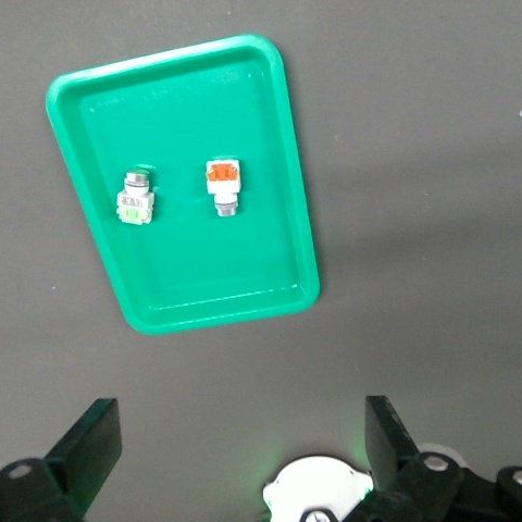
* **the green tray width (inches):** 10.3
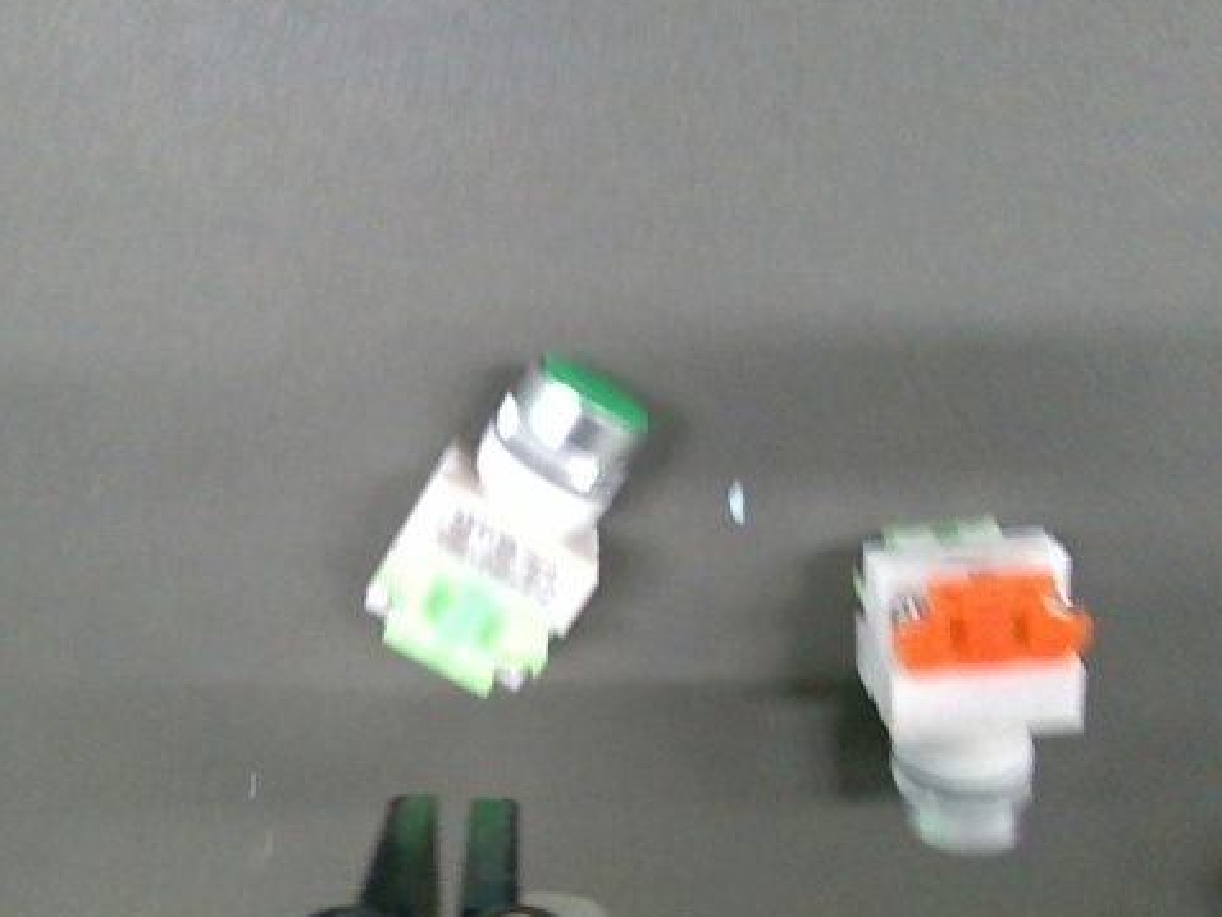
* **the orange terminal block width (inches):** 0.7
